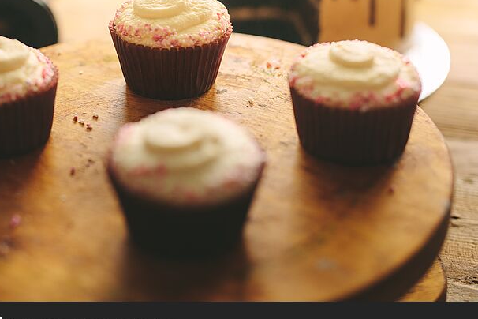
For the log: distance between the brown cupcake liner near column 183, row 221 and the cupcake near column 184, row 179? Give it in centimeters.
~1.9 centimeters

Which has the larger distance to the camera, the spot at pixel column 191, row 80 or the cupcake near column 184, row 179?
The spot at pixel column 191, row 80 is further away.

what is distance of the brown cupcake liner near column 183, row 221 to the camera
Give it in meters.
Approximately 0.512 meters.

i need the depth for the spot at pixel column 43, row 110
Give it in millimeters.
Roughly 575 millimeters.

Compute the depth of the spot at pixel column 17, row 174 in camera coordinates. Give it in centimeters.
Roughly 56.3 centimeters.

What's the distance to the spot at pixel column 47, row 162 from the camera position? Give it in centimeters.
57.0 centimeters.

